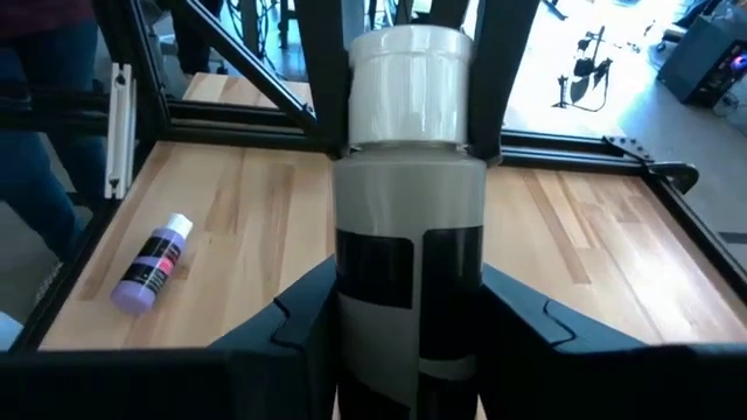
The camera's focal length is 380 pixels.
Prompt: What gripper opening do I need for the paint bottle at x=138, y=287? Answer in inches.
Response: 1.3in.

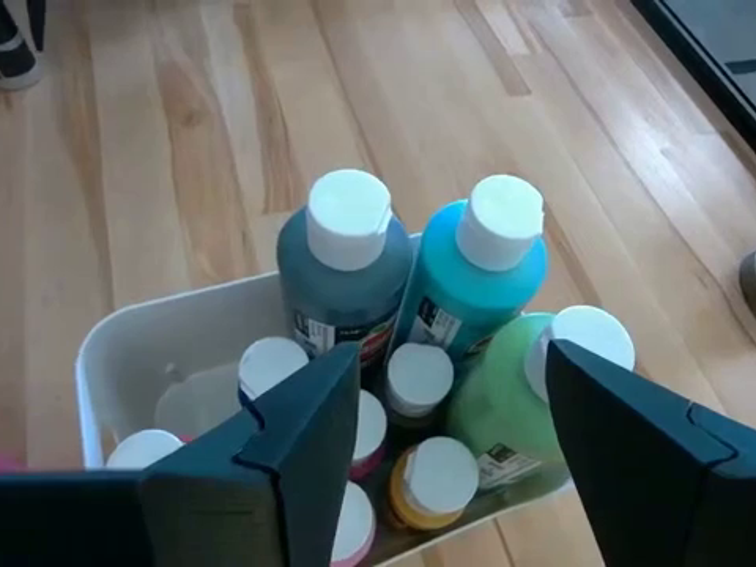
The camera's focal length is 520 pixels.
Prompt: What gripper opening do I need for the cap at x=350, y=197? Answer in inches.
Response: 1.0in.

